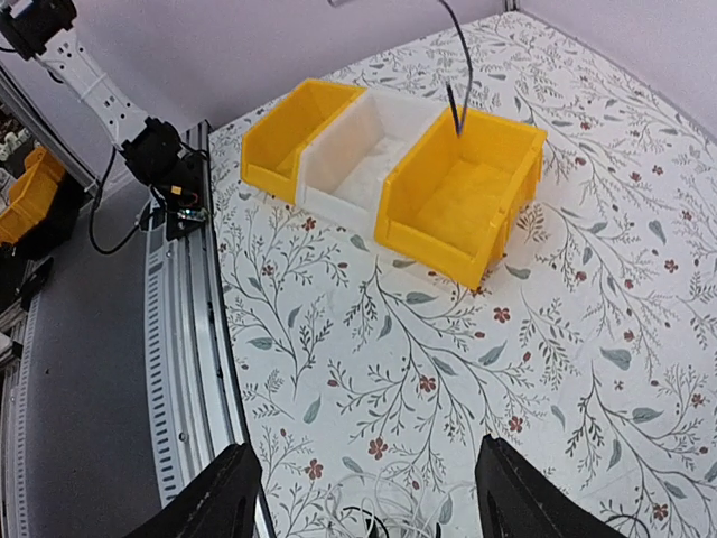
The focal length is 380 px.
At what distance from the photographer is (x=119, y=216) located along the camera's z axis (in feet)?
2.074

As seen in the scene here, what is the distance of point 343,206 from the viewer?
41.2cm

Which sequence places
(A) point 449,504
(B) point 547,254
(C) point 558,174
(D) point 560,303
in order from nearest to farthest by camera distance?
1. (A) point 449,504
2. (D) point 560,303
3. (B) point 547,254
4. (C) point 558,174

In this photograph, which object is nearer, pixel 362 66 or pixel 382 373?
pixel 382 373

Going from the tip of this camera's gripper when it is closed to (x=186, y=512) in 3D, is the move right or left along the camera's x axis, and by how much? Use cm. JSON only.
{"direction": "left", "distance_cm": 3.6}

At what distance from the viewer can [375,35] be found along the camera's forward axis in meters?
0.692

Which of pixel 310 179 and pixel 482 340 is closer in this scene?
pixel 482 340

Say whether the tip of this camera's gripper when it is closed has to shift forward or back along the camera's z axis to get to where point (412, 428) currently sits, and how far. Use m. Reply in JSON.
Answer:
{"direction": "forward", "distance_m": 0.221}

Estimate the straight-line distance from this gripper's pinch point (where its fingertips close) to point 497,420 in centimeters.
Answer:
24.8

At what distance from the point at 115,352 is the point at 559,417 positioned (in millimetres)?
547

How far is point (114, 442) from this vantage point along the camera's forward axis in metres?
0.383

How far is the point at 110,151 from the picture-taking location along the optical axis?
675 mm

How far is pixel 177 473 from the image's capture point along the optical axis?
343mm

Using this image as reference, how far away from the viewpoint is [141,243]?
1.842ft

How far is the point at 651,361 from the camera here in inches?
10.78

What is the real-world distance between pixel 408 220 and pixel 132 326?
403mm

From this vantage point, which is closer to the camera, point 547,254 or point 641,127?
point 547,254

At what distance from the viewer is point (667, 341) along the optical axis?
0.277 m

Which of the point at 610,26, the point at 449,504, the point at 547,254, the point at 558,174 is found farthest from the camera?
the point at 610,26

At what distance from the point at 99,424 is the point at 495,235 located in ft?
1.749

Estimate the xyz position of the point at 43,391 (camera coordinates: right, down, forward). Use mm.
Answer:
(-533, 210, 464)

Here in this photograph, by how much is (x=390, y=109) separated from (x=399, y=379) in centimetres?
33.2

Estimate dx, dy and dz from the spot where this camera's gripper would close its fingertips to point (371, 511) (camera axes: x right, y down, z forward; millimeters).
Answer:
(8, 159, 190)

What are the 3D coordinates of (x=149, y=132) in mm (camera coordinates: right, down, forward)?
(-298, -189, 463)

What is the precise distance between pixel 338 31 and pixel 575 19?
47.1 cm

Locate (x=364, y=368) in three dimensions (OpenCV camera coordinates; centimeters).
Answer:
(0.4, 9.7, 35.7)

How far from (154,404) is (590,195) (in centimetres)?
57.3
